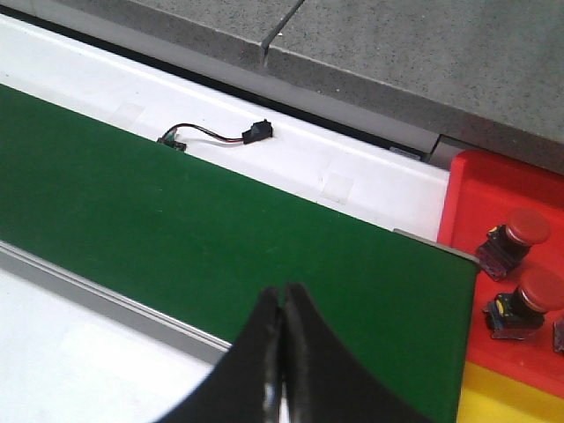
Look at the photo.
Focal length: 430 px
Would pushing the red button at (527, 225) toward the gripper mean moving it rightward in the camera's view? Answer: No
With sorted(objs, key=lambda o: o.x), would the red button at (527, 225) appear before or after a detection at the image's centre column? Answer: After
